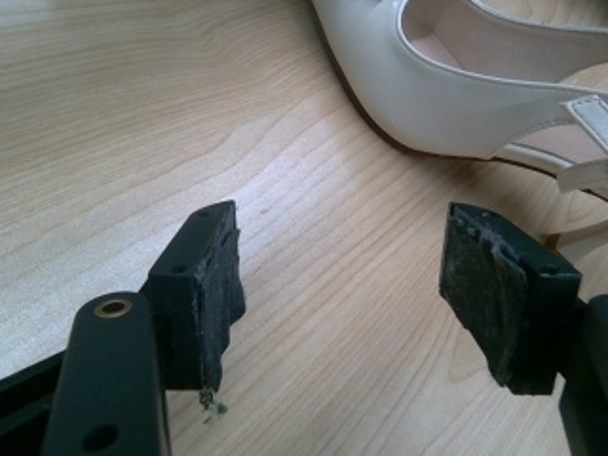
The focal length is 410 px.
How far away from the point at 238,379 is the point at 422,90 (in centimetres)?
13.3

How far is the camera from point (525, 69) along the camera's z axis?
0.650ft

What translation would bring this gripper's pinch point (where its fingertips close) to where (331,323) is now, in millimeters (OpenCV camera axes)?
(1, 33, 38)

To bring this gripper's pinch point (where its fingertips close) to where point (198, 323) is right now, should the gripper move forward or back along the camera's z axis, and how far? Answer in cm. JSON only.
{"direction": "back", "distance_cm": 3.9}

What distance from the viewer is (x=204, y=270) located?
76 millimetres

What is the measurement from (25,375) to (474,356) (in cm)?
15.5

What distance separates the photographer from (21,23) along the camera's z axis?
0.152 m

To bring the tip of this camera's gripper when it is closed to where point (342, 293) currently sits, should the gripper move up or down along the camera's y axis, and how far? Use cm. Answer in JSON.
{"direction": "down", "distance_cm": 2.3}

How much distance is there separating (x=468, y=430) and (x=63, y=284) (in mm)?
149

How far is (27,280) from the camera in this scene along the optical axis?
0.393ft

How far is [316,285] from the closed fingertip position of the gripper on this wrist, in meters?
0.047

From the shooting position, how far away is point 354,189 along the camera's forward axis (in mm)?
179

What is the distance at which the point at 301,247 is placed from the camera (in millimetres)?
158

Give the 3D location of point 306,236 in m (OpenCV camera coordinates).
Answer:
(0.001, 0.003, 0.161)

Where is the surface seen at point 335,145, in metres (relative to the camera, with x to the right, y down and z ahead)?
(0.014, -0.037, 0.186)

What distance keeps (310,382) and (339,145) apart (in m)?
0.102

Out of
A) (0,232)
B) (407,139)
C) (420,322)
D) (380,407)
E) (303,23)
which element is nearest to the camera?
(0,232)

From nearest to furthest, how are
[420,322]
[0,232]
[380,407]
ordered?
1. [0,232]
2. [380,407]
3. [420,322]

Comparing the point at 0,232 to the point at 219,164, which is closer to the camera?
the point at 0,232

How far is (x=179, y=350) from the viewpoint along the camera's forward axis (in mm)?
74

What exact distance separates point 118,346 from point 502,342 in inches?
2.72

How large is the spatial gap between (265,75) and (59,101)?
8.5 centimetres

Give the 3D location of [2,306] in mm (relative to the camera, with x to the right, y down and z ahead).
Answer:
(-85, 22, 115)

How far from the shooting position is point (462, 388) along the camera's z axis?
0.522 feet

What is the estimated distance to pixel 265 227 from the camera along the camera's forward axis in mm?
156

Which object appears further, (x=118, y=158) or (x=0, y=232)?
(x=118, y=158)
